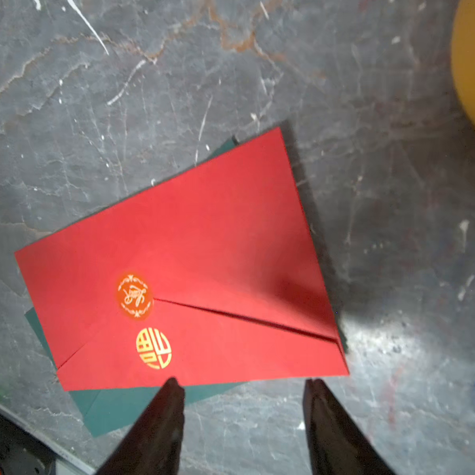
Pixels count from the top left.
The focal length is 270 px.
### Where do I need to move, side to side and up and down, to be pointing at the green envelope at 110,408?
10.4 cm to the left, then 10.7 cm down.

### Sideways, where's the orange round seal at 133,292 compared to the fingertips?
7.2 cm to the left.

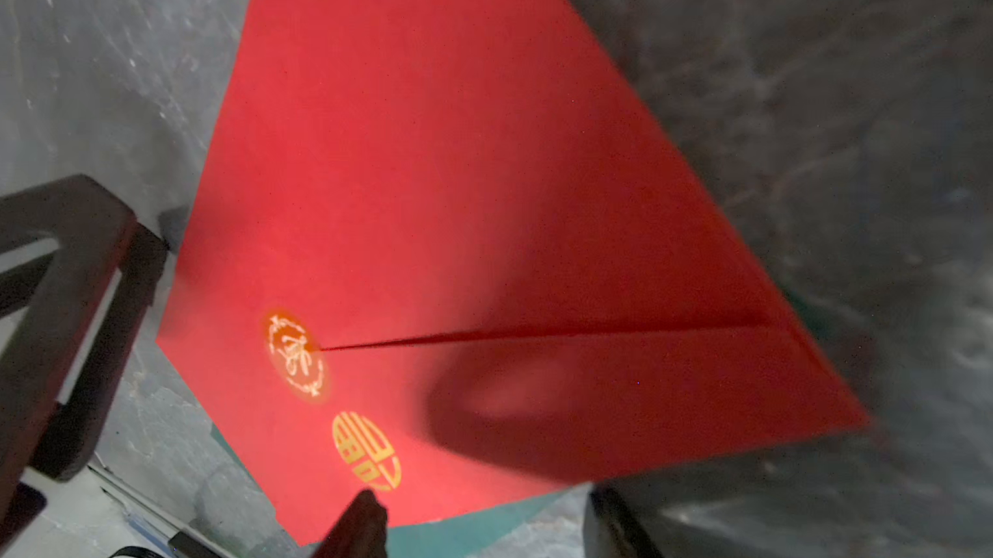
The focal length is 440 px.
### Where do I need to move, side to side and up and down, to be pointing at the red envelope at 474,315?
0.5 cm to the left, then 3.8 cm up.

